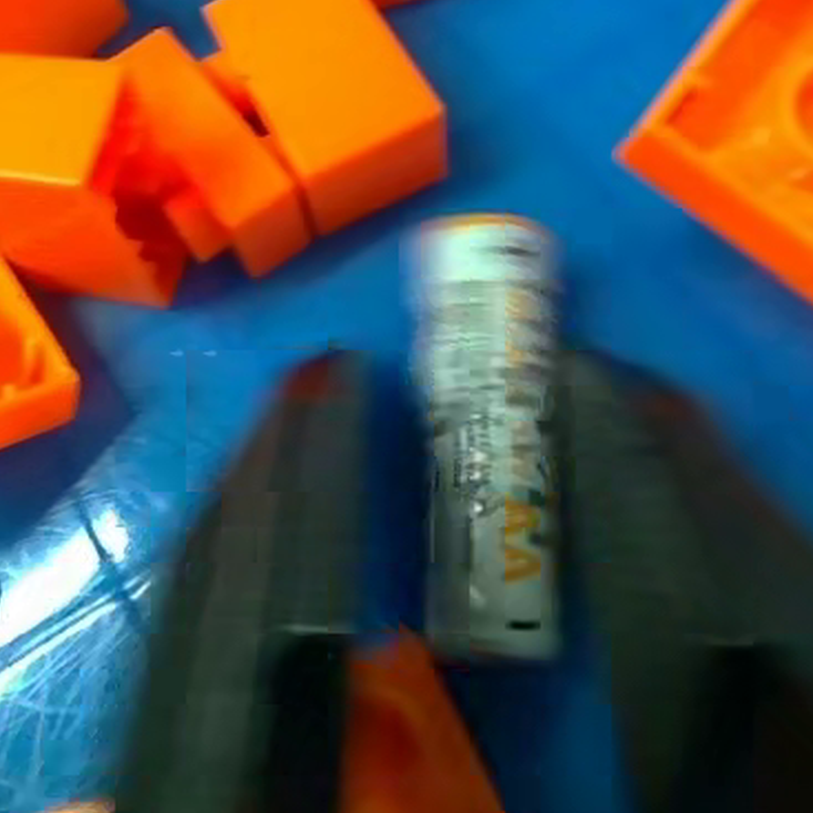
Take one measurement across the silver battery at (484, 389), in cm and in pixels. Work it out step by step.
Actual size ≈ 4.8 cm
Opposite edges: (483, 213), (486, 656)
Size in pixels = √((486 − 483)² + (656 − 213)²) = 443 px
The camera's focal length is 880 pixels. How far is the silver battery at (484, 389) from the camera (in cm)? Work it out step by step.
Distance = focal length × actual size ÷ size in pixels = 880 × 4.8 ÷ 443 = 9.5 cm
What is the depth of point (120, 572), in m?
0.101
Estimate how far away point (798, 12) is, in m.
0.101
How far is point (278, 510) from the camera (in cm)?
7.3
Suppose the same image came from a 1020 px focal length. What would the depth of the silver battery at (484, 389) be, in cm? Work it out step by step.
Distance = focal length × actual size ÷ size in pixels = 1020 × 4.8 ÷ 443 = 11.1 cm
